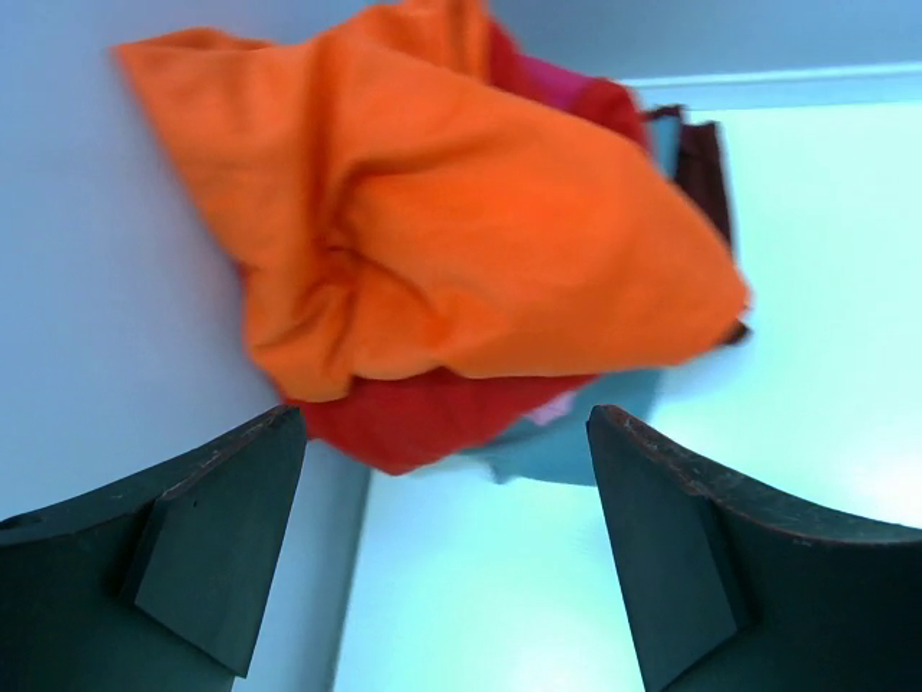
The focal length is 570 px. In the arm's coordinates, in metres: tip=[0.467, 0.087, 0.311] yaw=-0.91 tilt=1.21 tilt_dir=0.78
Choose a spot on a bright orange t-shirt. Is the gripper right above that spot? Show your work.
Bright orange t-shirt: at (461, 216)
Where the gripper would land: (578, 483)
Offset right in the image ≈ -0.023 m
Offset up in the image ≈ 0.113 m
Image right, in the arm's axes = (cos(yaw), sin(yaw)) = (cos(-0.91), sin(-0.91)) = (0.614, -0.790)
Image up, in the arm's axes = (-sin(yaw), cos(yaw)) = (0.790, 0.614)
Move = offset right * image right + offset up * image up = -0.023 * (0.614, -0.790) + 0.113 * (0.790, 0.614) = (0.075, 0.088) m
Goal = tip + move = (0.467, 0.087) + (0.075, 0.088) = (0.542, 0.175) m
Length of the move = sqrt(0.075^2 + 0.088^2) = 0.116 m
Lined up (within 0.02 m)? 0.116 >= 0.02, so no
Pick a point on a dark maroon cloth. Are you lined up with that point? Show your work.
Dark maroon cloth: at (706, 159)
Where the gripper would land: (578, 483)
Offset right in the image ≈ 0.113 m
Offset up in the image ≈ 0.232 m
Image right, in the arm's axes = (cos(yaw), sin(yaw)) = (cos(-0.91), sin(-0.91)) = (0.614, -0.790)
Image up, in the arm's axes = (-sin(yaw), cos(yaw)) = (0.790, 0.614)
Move = offset right * image right + offset up * image up = 0.113 * (0.614, -0.790) + 0.232 * (0.790, 0.614) = (0.253, 0.053) m
Goal = tip + move = (0.467, 0.087) + (0.253, 0.053) = (0.720, 0.140) m
Length of the move = sqrt(0.253^2 + 0.053^2) = 0.258 m
Lined up (within 0.02 m)? 0.258 >= 0.02, so no
